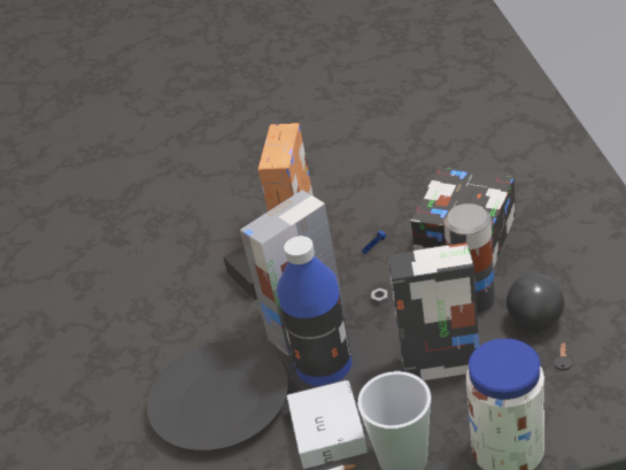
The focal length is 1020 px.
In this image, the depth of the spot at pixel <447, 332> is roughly 1.104 meters.
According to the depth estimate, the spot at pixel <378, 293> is 1.263 meters from the camera.
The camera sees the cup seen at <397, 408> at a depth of 1.062 meters.
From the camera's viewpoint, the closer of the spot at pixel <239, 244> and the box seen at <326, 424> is the box seen at <326, 424>.
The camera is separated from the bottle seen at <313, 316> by 1.099 meters.
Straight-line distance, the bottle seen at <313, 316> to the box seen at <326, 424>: 0.116 meters.
